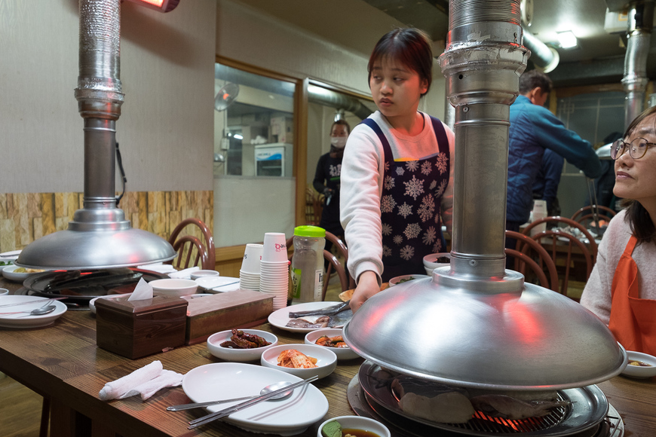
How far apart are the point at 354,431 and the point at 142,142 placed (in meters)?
3.76

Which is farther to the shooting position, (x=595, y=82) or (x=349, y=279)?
(x=595, y=82)

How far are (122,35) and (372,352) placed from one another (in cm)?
382

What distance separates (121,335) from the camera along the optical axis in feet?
3.57

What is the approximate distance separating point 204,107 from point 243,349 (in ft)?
12.7

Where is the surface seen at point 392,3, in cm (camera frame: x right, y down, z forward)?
(59, -197, 440)

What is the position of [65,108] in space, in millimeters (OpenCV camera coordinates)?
(-1828, -769, 3432)

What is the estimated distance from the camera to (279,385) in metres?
0.85

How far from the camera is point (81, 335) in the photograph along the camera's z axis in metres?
1.25

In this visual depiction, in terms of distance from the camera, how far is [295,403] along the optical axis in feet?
2.63

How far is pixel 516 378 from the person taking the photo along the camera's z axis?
0.63 meters

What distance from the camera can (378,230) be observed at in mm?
1417

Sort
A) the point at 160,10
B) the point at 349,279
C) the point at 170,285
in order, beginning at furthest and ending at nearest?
1. the point at 160,10
2. the point at 349,279
3. the point at 170,285

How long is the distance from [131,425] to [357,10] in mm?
5075

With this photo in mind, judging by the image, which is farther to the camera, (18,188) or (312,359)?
(18,188)

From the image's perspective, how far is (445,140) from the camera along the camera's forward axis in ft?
6.18

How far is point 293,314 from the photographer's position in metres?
1.37

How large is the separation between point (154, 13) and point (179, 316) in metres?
3.56

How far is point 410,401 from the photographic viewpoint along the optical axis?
2.46 feet

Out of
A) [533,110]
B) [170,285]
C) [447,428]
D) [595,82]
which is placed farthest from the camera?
[595,82]

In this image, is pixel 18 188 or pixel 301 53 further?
pixel 301 53

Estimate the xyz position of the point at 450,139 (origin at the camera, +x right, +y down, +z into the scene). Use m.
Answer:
(0.49, -0.31, 1.90)

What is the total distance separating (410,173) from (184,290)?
89 centimetres
